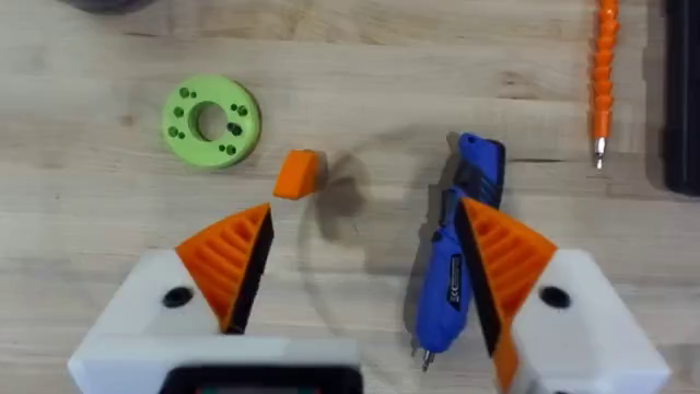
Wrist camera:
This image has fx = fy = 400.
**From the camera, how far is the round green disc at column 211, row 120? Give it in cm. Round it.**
The depth is 39 cm.

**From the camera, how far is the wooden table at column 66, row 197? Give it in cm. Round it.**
The depth is 40 cm.

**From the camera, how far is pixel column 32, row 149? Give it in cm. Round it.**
The depth is 40 cm.

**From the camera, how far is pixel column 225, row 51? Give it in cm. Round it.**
The depth is 39 cm.

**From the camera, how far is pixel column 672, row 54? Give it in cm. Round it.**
The depth is 38 cm.

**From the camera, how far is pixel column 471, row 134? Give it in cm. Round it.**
The depth is 39 cm.

